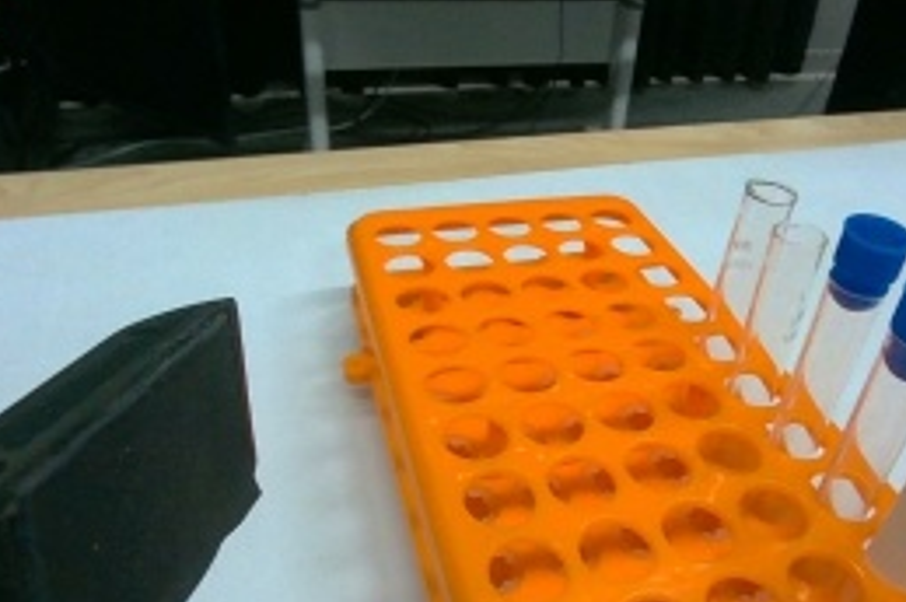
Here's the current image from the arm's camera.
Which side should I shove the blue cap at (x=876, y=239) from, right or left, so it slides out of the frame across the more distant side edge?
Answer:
right
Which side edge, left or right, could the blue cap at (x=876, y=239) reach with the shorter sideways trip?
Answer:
right
